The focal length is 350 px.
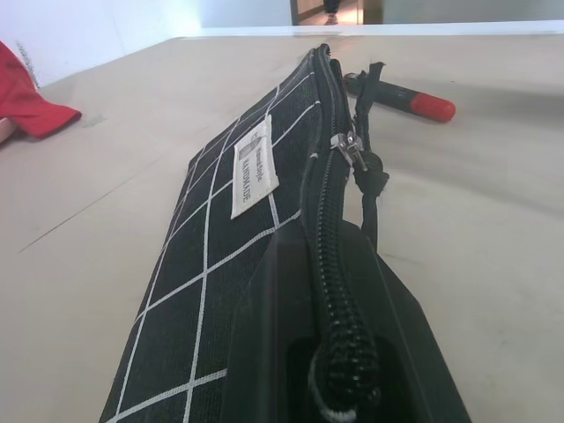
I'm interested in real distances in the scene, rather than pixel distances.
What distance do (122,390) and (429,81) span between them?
1.215ft

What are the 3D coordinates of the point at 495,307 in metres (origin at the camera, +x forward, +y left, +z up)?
(0.146, -0.089, -0.041)

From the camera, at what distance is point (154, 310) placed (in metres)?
0.152

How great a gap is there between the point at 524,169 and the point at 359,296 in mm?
210

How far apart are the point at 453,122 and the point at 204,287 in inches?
9.57

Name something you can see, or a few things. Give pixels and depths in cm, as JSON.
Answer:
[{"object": "red marker", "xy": [411, 99], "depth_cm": 29.7}]

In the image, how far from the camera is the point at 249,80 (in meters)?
0.450

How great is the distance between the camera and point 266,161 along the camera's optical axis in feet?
0.511

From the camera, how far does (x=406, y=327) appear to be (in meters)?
0.063

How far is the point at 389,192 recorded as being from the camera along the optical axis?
8.56 inches

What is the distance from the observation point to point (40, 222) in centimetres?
25.2

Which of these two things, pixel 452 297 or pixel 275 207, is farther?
pixel 452 297

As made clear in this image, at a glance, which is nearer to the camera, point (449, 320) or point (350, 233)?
point (350, 233)

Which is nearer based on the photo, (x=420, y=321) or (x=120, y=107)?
(x=420, y=321)

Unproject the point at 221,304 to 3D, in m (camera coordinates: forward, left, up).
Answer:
(0.120, 0.021, -0.033)

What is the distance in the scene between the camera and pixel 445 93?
12.96 inches

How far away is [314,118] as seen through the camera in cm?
14.0

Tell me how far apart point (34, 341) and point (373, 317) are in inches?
6.95
